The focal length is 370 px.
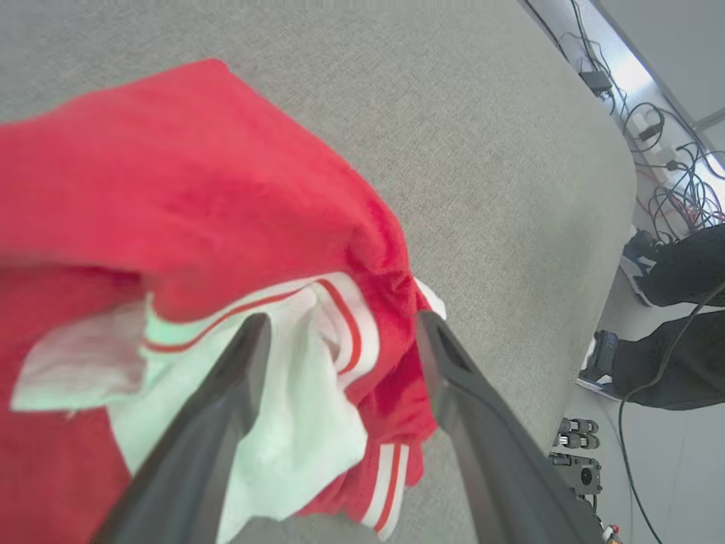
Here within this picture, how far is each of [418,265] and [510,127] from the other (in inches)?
6.95

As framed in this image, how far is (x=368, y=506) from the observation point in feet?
0.500

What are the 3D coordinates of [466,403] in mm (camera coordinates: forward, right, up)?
(77, 21, -27)

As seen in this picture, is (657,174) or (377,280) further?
(657,174)

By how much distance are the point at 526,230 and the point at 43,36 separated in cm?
34.1

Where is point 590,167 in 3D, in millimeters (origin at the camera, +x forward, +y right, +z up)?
(372, 228, 105)

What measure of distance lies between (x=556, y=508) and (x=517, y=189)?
0.290 meters

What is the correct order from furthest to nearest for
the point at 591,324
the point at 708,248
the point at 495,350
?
the point at 708,248
the point at 591,324
the point at 495,350

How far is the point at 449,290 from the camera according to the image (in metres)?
0.249

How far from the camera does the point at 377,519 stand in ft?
0.507

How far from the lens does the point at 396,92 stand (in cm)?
27.3

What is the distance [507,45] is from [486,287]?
266mm

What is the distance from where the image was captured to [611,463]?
716mm

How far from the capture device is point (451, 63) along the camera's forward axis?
12.33 inches

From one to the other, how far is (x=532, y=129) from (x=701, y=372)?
54.9 cm

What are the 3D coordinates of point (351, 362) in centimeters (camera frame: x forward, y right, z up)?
(13.2, -0.4, -3.2)

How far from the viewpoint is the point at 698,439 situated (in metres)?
0.832

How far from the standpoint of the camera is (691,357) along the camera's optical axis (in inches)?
24.01

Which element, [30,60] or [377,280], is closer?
[377,280]

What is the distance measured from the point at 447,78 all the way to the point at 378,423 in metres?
0.278

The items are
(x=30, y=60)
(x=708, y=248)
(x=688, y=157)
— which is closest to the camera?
(x=30, y=60)

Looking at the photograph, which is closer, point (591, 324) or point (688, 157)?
point (591, 324)

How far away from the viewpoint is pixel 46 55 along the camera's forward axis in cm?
18.1
